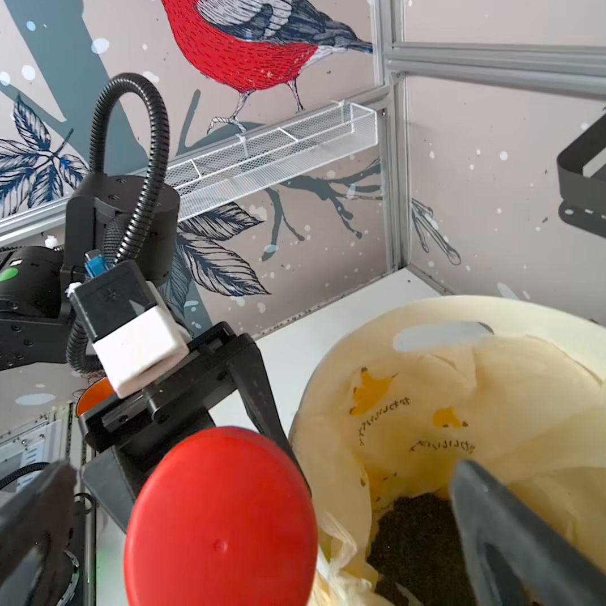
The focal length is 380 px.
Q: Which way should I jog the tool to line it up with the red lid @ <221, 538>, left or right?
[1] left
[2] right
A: 1
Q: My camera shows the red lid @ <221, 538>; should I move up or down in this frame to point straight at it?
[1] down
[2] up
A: 1
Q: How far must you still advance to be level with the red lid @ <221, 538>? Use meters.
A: 0.011 m.
